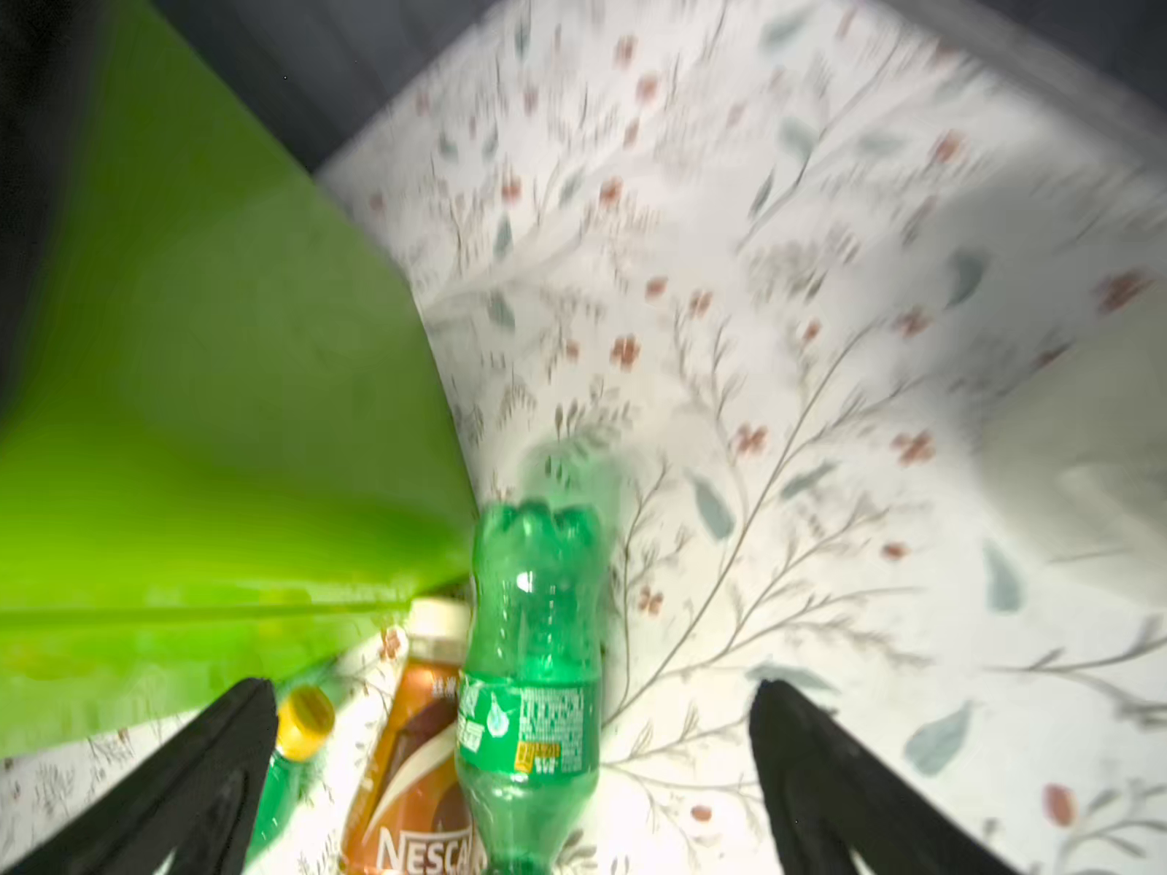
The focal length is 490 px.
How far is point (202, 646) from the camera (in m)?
0.18
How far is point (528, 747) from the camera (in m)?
0.18
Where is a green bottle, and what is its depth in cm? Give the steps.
Location: (532, 682)
Opposite edges: (462, 686), (600, 691)
Size in pixels = sqrt((600 - 462)^2 + (691 - 686)^2) = 138 px
Physical size ≈ 5.6 cm
Distance from the camera = focal length * physical size / size in pixels = 490 * 5.6 / 138 = 19.9 cm
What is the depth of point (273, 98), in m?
0.43
